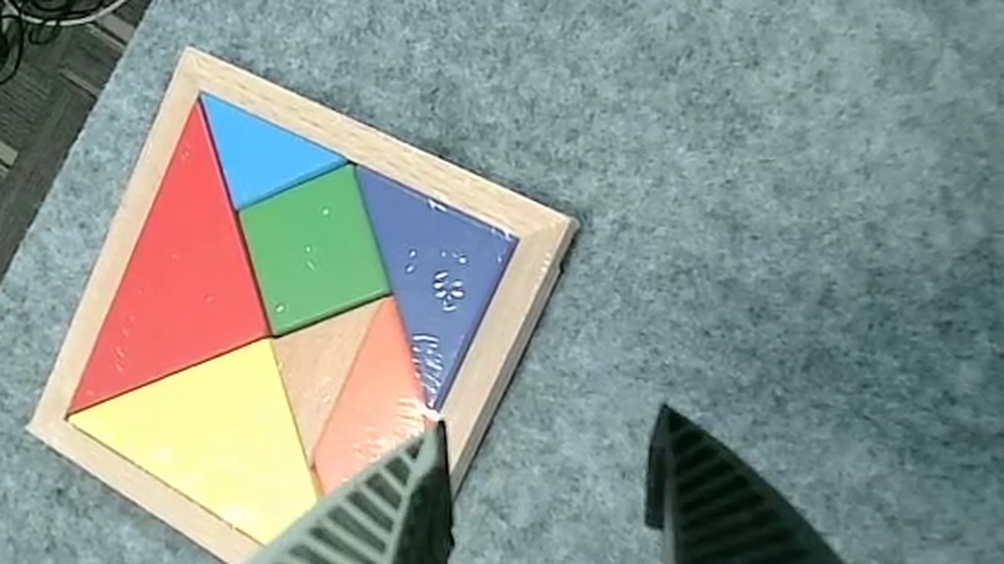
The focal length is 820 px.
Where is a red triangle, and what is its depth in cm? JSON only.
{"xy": [185, 305], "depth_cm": 21.6}
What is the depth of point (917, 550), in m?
0.18
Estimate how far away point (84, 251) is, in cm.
23.0
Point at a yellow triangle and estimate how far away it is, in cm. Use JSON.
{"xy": [209, 427], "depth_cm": 21.5}
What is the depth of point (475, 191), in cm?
19.7
